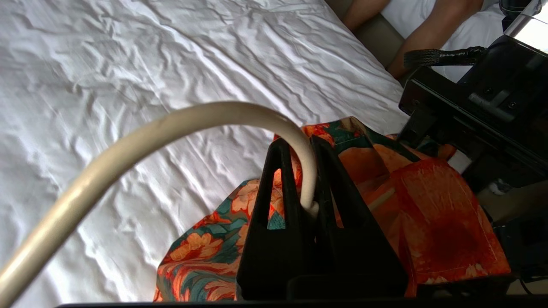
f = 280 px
Q1. At what distance from the camera does the spot at pixel column 136, row 122 appear? Use a full sentence.
A1. Along the camera's viewing axis, the spot at pixel column 136, row 122 is 53.7 centimetres out.

Q2. Depth of the spot at pixel column 114, row 262 from the viewer? Use a full sentence.
A2. Seen from the camera, the spot at pixel column 114, row 262 lies at a depth of 44.6 centimetres.

Q3. Which of the spot at pixel column 236, row 191 or the spot at pixel column 241, row 42 is the shorter distance from the camera? Use a full sentence.
A3. When the spot at pixel column 236, row 191 and the spot at pixel column 241, row 42 are compared by distance to the camera, the closer is the spot at pixel column 236, row 191.

Q4. Kindly provide the distance between the spot at pixel column 157, row 188 and the spot at pixel column 114, row 262. Use a full sentence.
A4. The estimated distance from the spot at pixel column 114, row 262 to the spot at pixel column 157, row 188 is 13.6 centimetres.

Q5. How far away from the viewer does the spot at pixel column 127, row 96 sit? Use a full sentence.
A5. The distance from the camera to the spot at pixel column 127, row 96 is 56.1 centimetres.

Q6. From this vantage point, how far off is the spot at pixel column 67, row 143? Use a full sentence.
A6. The scene depth at the spot at pixel column 67, row 143 is 49.7 centimetres.

Q7. How far is the spot at pixel column 127, row 96 to the spot at pixel column 67, row 143? Use a full sentence.
A7. Going straight from the spot at pixel column 127, row 96 to the spot at pixel column 67, row 143 covers 14.1 centimetres.

Q8. 110 centimetres: is the spot at pixel column 157, row 188 farther than that from the camera?
A8. No.

